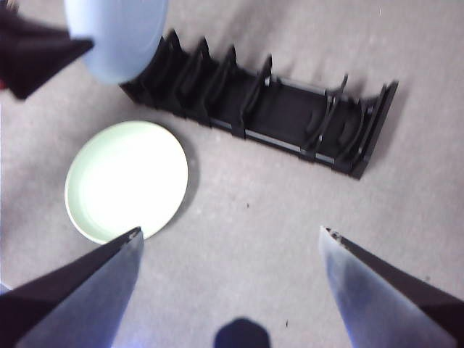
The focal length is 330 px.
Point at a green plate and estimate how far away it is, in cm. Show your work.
Pixel: (127, 182)
Endpoints: (64, 188), (187, 174)
Size in pixels = √((187 − 64)² + (188 − 174)²) = 124 px
Real size ≈ 19.3 cm
Distance = focal length × real size / size in pixels = 330 × 19.3 / 124 = 51.4 cm
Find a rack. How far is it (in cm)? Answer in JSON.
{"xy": [268, 109], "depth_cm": 52.0}
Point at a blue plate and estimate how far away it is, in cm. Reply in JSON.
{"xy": [117, 32], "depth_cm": 35.1}
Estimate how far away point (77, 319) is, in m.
0.083
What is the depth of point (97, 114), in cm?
58.5
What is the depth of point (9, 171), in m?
0.575
